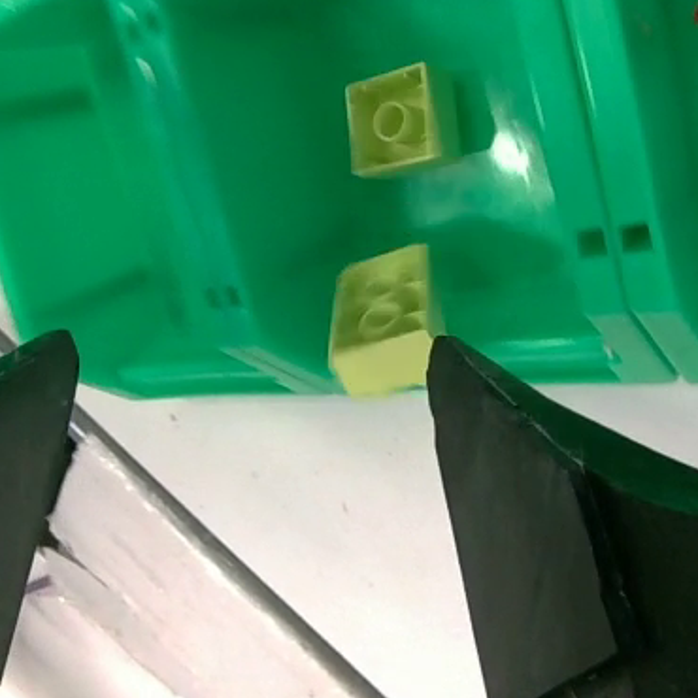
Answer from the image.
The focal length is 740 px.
Prompt: Taking image rows numbered from the top, is the row of the yellow-green lego at (400,110) minus the row of the square yellow-green brick at (383,319) negative or positive?
Response: negative

Prompt: Which answer, right or left, is the mistaken side of the gripper where the yellow-green lego at (400,110) sits in the camera view?
Response: left

